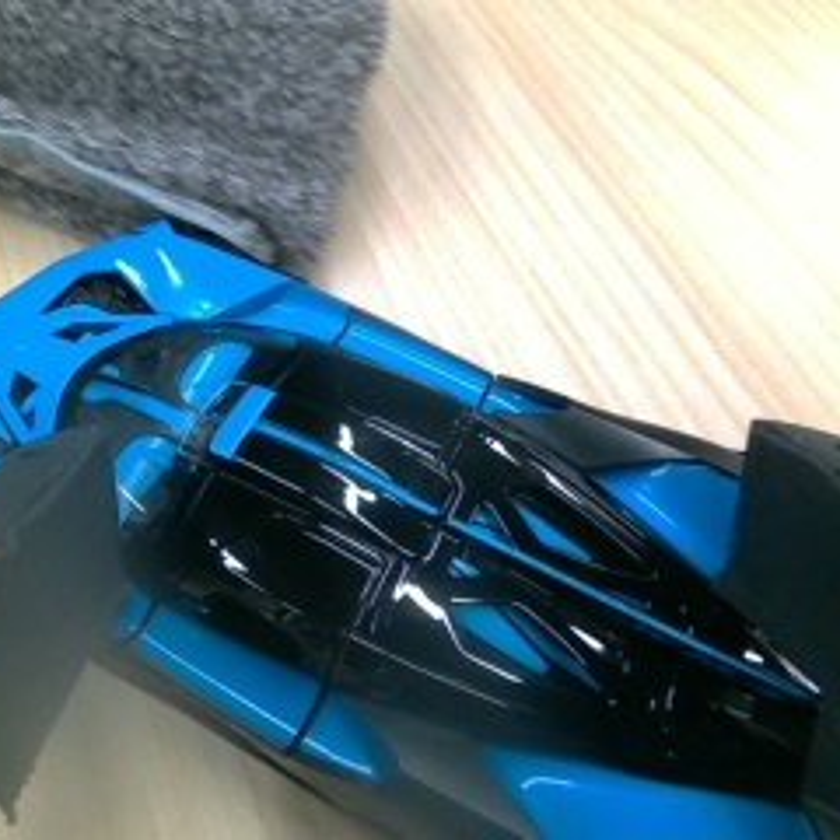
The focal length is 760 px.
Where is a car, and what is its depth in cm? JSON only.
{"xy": [421, 603], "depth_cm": 8.9}
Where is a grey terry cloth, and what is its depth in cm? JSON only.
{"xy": [117, 113], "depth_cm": 14.6}
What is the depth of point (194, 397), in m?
0.107
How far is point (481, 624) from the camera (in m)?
0.088
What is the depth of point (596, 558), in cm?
9.4
